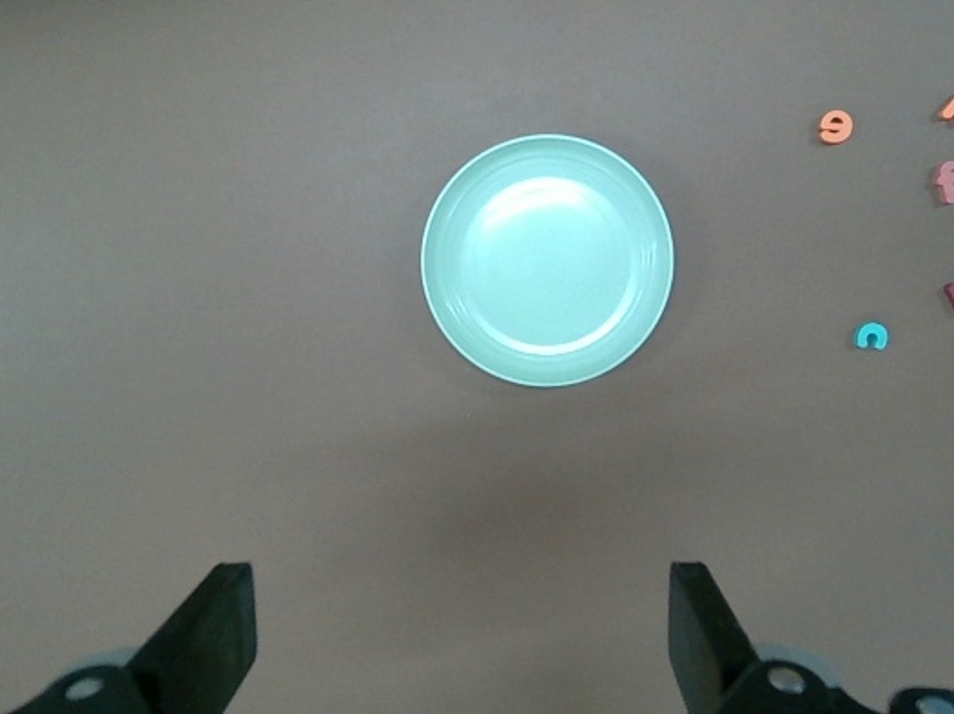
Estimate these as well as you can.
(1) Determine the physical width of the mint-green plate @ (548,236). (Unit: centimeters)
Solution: 19.6
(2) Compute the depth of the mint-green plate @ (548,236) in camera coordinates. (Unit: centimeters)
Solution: 56.5
